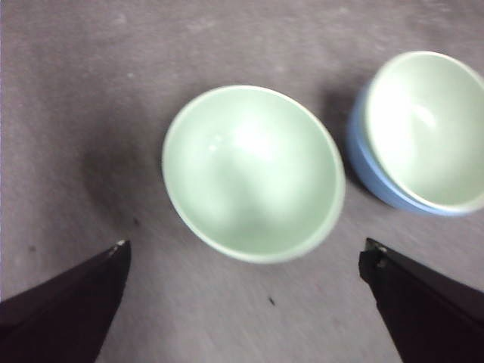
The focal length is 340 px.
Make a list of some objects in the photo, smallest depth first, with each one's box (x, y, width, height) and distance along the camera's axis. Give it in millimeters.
1. blue bowl: [346, 88, 120, 128], 293 mm
2. light green bowl: [162, 85, 183, 178], 310 mm
3. light green bowl: [365, 51, 119, 163], 355 mm

